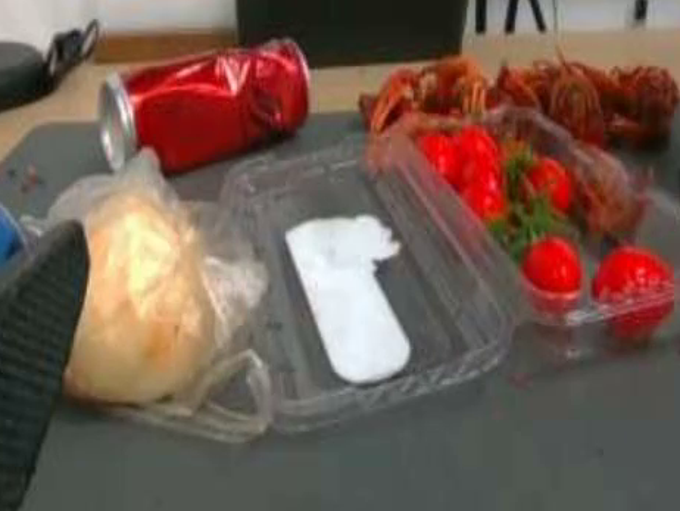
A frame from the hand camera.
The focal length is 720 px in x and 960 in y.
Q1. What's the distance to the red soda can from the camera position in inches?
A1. The camera is 19.1 inches from the red soda can.

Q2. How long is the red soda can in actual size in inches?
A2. It measures roughly 5.8 inches.

